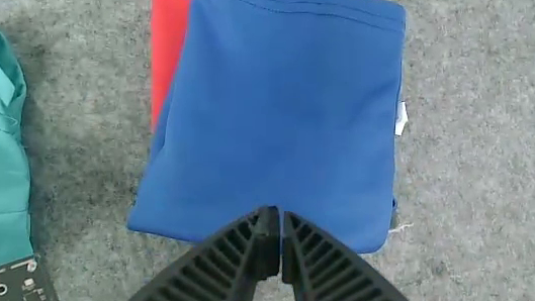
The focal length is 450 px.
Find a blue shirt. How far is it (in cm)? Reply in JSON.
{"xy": [281, 106], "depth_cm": 27.2}
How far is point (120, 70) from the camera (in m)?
0.31
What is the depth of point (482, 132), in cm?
38.7
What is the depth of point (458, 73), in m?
0.39
